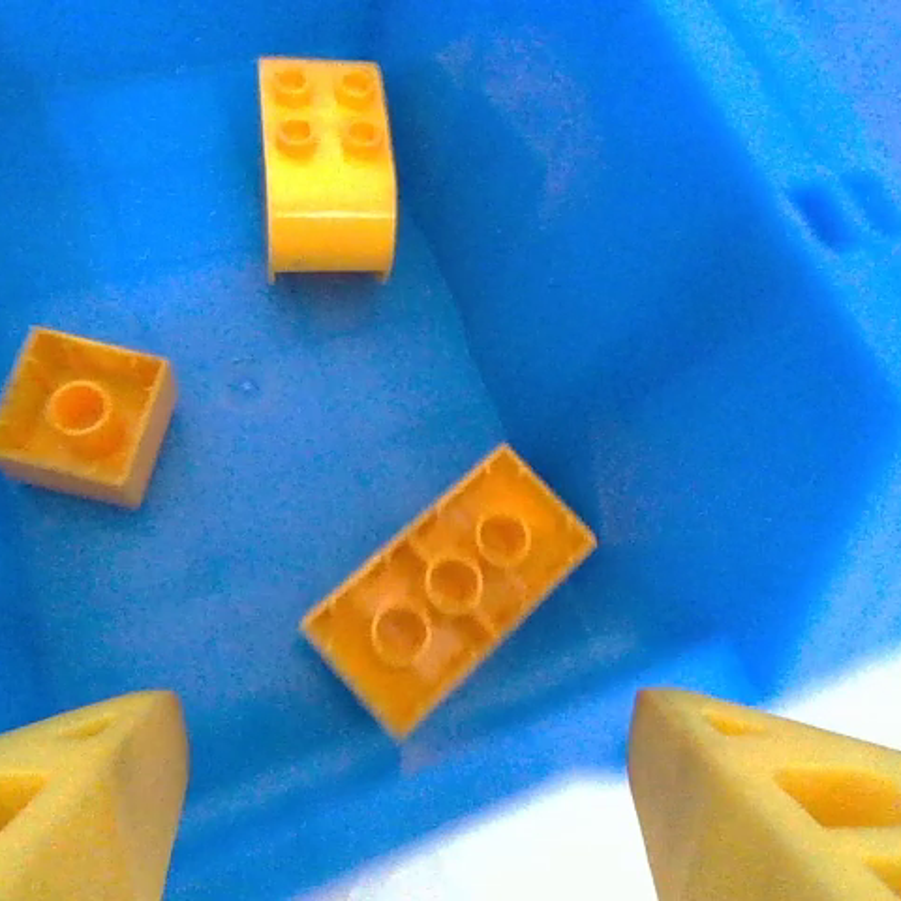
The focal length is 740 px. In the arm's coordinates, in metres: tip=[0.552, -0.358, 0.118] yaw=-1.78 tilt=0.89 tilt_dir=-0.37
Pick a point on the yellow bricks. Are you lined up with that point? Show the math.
Yellow bricks: at (449, 588)
Going straight down, the gripper lands at: (334, 755)
Gap right in the picture: about 0.022 m
Gap up in the picture: about 0.033 m
Picture right, in the arm's axes = (cos(yaw), sin(yaw)) = (cos(-1.78), sin(-1.78)) = (-0.208, -0.978)
Picture up, in the arm's axes = (-sin(yaw), cos(yaw)) = (0.978, -0.208)
Move = gap right * picture right + gap up * picture up = 0.022 * (-0.208, -0.978) + 0.033 * (0.978, -0.208) = (0.028, -0.028) m
New position = tip + move = (0.552, -0.358) + (0.028, -0.028) = (0.580, -0.386) m
Distance to move = sqrt(0.028^2 + (-0.028)^2) = 0.040 m
Lined up (within 0.02 m)? 0.040 >= 0.02, so no
